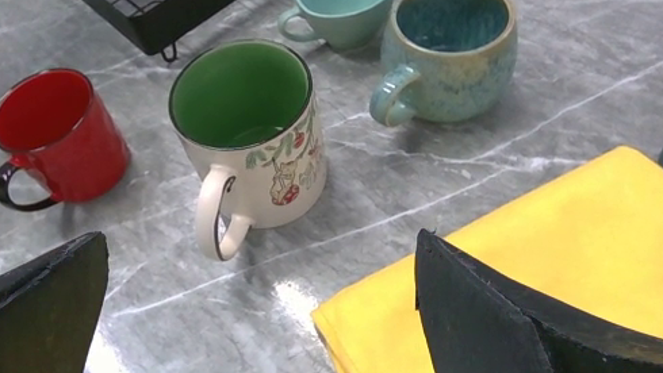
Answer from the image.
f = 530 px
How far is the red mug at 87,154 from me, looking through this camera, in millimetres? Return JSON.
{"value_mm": 430}
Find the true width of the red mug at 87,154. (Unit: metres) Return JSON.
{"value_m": 0.089}
